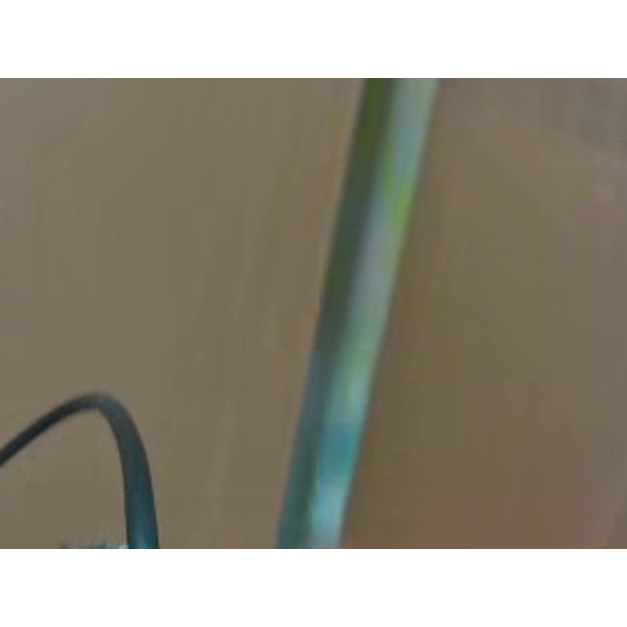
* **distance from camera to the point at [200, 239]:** 50.7 cm.
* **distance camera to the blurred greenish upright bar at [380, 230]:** 61.2 cm.
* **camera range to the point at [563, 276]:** 51.0 cm.
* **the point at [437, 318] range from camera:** 59.5 cm.
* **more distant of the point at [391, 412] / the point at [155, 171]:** The point at [391, 412].
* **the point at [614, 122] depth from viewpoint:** 46.6 cm.
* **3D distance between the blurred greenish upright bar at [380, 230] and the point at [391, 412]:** 15.3 cm.
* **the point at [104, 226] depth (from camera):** 45.5 cm.
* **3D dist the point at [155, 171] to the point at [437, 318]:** 25.1 cm.
